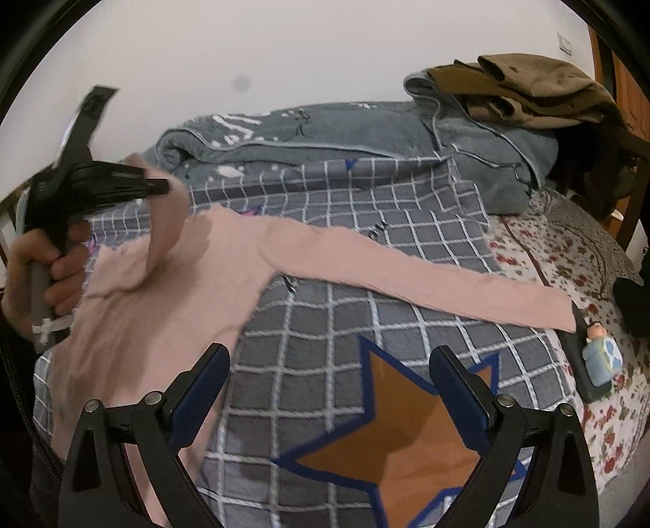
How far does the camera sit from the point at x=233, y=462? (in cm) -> about 14.1 centimetres
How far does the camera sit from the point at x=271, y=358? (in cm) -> about 20.1 centimetres
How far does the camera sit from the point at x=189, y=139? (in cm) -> about 44.8 centimetres
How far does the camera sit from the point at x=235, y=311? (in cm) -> about 24.7 centimetres
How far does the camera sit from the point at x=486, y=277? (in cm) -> about 26.7 centimetres
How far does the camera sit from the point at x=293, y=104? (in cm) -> about 68.7 centimetres
